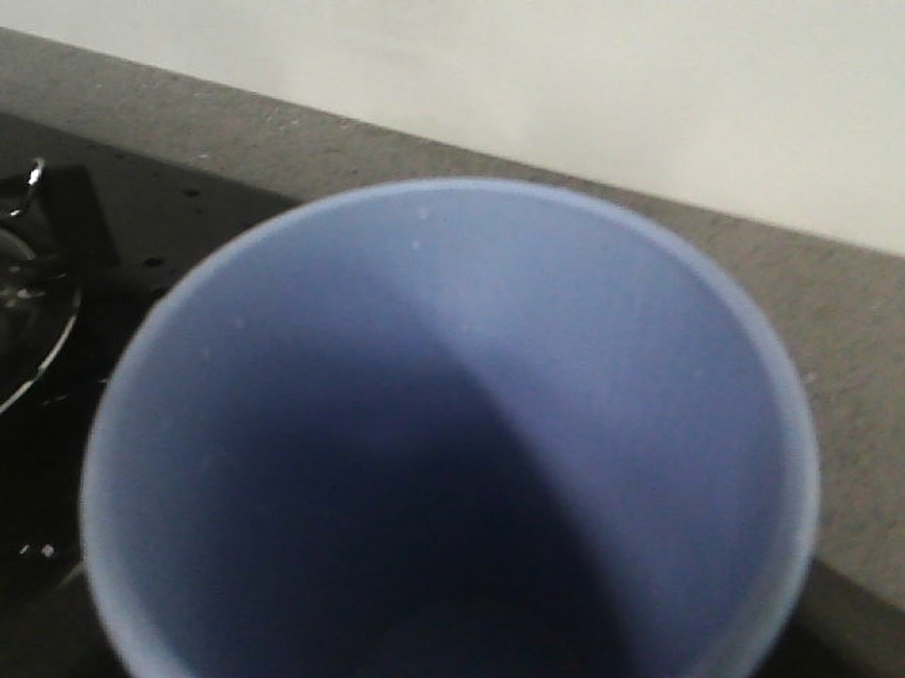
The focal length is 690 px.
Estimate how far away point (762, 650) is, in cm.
6.2
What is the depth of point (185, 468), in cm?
9.1
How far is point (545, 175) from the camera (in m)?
0.410
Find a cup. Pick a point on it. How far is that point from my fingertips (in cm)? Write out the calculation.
Where the fingertips would meet: at (462, 512), depth ≈ 11.7 cm
Cup: at (453, 425), depth ≈ 13.8 cm
Forward = object depth - fingertip depth = 13.8 - 11.7 = 2.1 cm
Right of the fingertips ≈ -0.2 cm
Down from the fingertips ≈ -1.2 cm
Straight-line distance = √(forward² + right² + down²) = √(2.1² + (-0.2)² + (-1.2)²) = 2.4 cm
